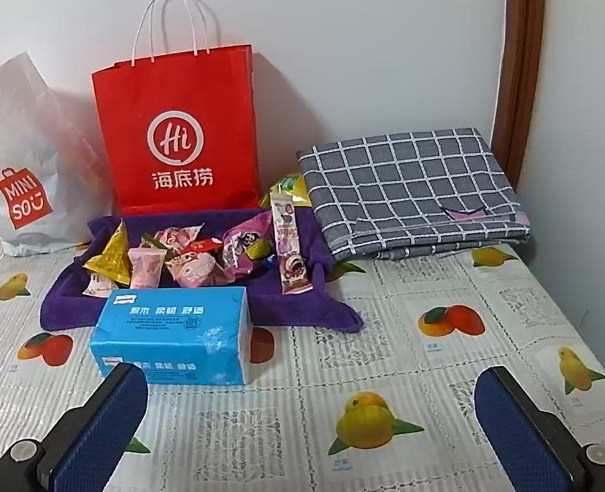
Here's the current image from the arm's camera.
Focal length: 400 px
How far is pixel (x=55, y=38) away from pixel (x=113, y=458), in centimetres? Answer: approximately 69.1 cm
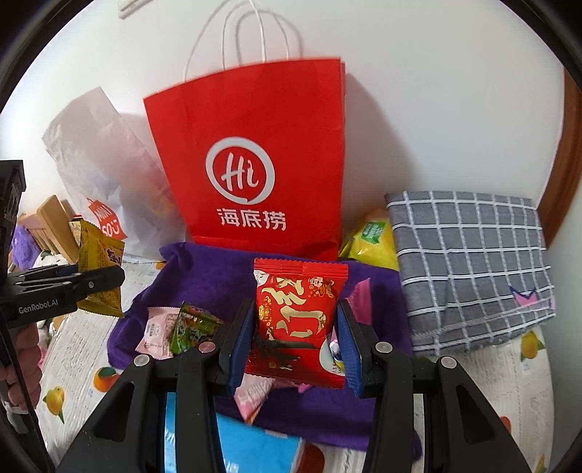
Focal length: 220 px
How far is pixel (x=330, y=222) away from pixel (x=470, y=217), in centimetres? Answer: approximately 22.6 cm
